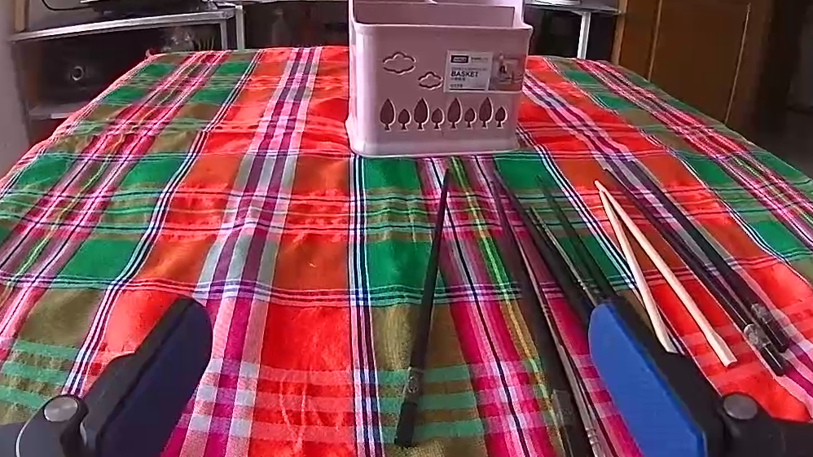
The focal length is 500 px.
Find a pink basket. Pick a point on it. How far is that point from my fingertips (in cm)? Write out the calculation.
Where the fingertips would meet: pixel (401, 293), depth ≈ 13.1 cm
Pink basket: pixel (437, 49), depth ≈ 38.3 cm
Ahead = object depth − fingertip depth = 38.3 − 13.1 = 25.2 cm
Right of the fingertips ≈ 2.8 cm
Down from the fingertips ≈ -12.3 cm
Distance = √(ahead² + right² + down²) = √(25.2² + 2.8² + (-12.3)²) = 28.2 cm
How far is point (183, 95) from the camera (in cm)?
53.1
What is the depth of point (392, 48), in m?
0.377
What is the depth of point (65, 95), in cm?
132.4
